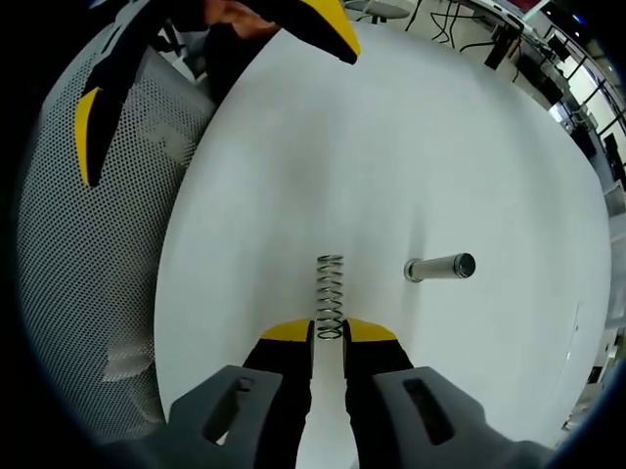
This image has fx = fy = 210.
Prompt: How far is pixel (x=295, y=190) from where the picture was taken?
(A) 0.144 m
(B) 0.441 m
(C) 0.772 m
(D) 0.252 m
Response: A

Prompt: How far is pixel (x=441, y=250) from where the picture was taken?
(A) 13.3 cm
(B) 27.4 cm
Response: A

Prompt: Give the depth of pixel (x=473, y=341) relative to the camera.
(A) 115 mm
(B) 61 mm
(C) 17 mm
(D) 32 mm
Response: A

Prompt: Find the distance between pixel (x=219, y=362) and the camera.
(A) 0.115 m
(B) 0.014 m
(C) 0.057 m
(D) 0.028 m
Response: A

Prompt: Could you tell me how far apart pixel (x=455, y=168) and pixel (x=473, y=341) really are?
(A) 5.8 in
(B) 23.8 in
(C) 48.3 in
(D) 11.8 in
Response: A

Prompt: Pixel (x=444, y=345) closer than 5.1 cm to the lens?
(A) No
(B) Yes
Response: A

